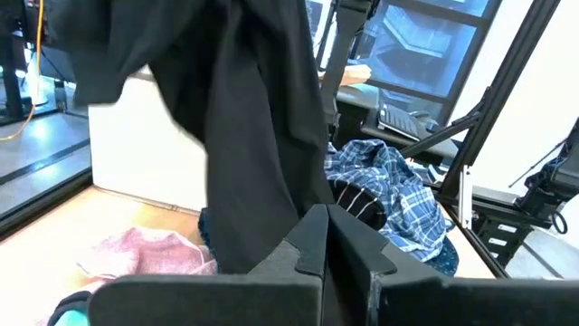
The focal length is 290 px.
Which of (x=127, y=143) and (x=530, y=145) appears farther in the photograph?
(x=530, y=145)

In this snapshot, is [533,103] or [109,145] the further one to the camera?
[533,103]

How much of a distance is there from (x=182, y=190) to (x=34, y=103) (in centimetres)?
326.0

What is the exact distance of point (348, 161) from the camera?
623mm

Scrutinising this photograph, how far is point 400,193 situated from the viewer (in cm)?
58.5

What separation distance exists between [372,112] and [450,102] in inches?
110.57

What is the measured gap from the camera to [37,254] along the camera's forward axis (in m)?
0.35

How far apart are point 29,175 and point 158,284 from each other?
252.1 cm

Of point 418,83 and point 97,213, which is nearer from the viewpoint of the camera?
point 97,213

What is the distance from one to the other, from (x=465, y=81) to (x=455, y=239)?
3.23 metres

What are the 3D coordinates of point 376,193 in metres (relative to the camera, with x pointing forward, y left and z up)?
(0.549, -0.158, -0.050)

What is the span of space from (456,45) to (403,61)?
1.798 feet

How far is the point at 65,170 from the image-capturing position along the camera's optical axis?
203.1 centimetres

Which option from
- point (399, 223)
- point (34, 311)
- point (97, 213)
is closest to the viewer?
point (34, 311)

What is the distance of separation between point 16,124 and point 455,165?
3284mm

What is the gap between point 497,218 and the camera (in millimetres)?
778

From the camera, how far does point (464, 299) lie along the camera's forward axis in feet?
0.11

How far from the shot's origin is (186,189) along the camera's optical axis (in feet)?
1.55

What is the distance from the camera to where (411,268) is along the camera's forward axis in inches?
2.33

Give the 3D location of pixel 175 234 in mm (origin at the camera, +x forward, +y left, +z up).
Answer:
(377, 150, -87)

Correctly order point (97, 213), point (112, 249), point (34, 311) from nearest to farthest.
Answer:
point (34, 311) → point (112, 249) → point (97, 213)

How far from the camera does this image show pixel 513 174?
2925 mm

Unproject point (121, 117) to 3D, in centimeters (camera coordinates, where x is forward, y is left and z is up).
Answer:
(42.6, 25.0, 7.2)
